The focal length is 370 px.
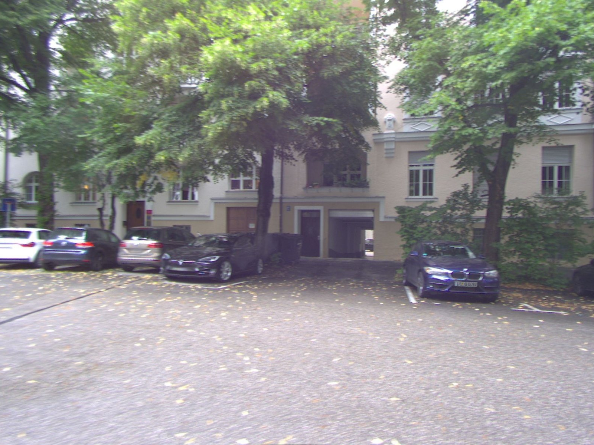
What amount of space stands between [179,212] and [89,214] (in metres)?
6.66

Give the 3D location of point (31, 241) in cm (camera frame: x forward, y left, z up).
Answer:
(1262, 915, -62)

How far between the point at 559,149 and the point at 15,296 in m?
21.6

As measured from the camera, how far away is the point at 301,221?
21.1 metres

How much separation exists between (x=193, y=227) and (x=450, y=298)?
671 inches

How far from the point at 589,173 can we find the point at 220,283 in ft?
58.4

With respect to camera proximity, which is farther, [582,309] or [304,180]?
[304,180]

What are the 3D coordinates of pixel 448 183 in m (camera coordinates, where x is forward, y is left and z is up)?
(18.67, -7.75, 1.91)

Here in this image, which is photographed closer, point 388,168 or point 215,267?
point 215,267

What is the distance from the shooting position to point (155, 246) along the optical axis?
39.1 feet

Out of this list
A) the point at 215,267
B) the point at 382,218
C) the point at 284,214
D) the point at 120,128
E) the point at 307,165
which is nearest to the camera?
the point at 215,267

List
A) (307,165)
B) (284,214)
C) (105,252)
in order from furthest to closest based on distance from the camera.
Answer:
1. (307,165)
2. (284,214)
3. (105,252)

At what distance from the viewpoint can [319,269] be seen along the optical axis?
14.6 metres

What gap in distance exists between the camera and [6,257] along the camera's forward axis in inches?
484

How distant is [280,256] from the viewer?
16.2m

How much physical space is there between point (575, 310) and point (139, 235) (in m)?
11.7

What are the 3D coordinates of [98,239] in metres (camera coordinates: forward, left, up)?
(12.92, 6.99, -0.58)

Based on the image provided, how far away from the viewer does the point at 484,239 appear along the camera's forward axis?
42.2 feet

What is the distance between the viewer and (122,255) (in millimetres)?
11883

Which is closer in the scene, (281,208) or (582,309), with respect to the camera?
(582,309)

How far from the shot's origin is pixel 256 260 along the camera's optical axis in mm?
13433

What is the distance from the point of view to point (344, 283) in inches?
431

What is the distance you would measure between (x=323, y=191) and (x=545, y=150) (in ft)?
36.3
